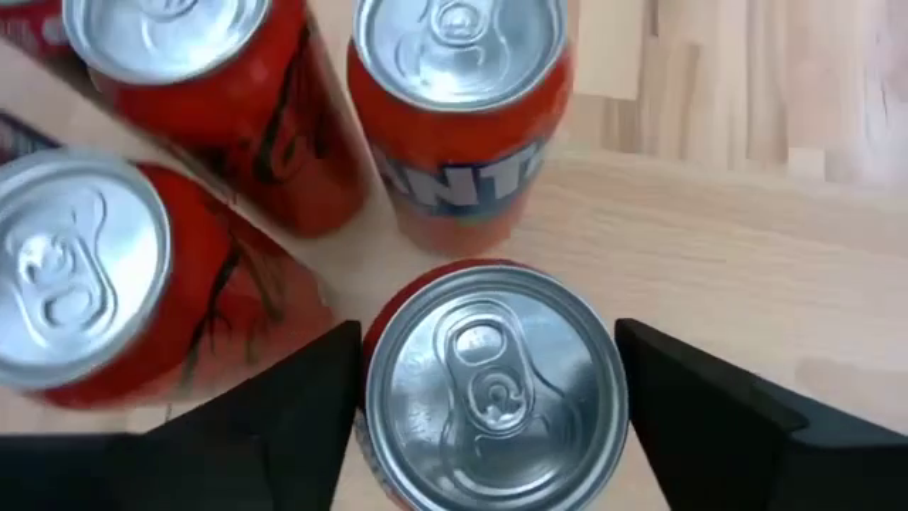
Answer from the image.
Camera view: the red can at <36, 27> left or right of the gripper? left
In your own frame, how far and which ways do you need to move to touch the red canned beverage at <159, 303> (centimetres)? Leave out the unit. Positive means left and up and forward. +7.5, +1.1, -0.4
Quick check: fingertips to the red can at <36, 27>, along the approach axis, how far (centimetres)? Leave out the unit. 10.8
